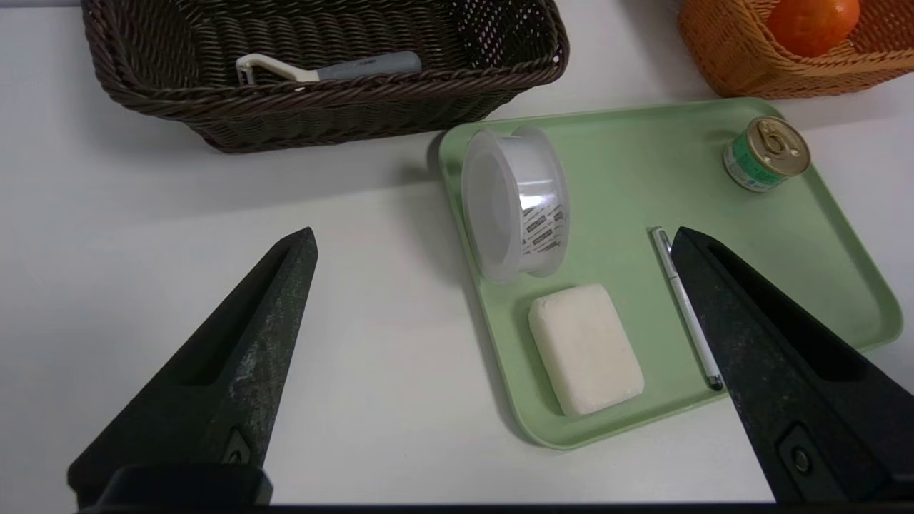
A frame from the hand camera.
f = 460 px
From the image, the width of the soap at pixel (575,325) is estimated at 6.2 cm.
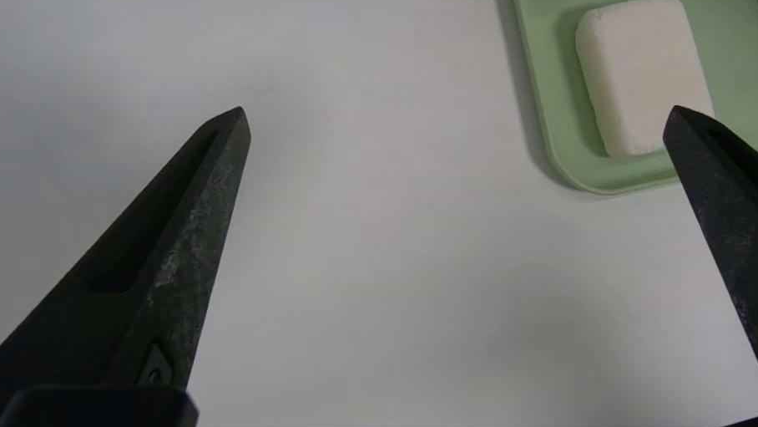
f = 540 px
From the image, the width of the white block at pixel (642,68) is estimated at 6.3 cm.
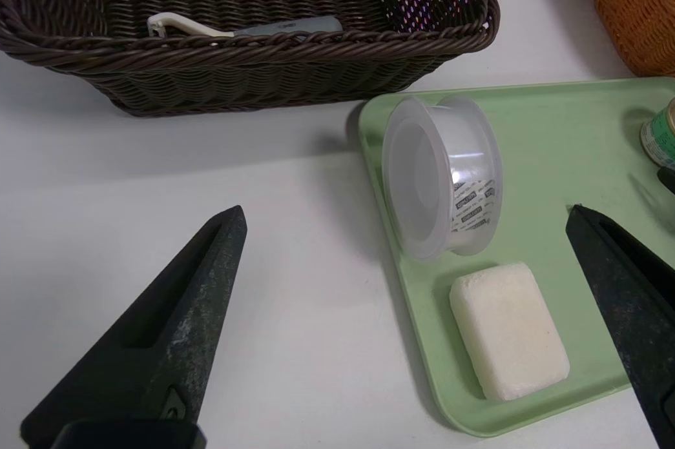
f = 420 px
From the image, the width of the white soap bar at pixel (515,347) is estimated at 6.3 cm.
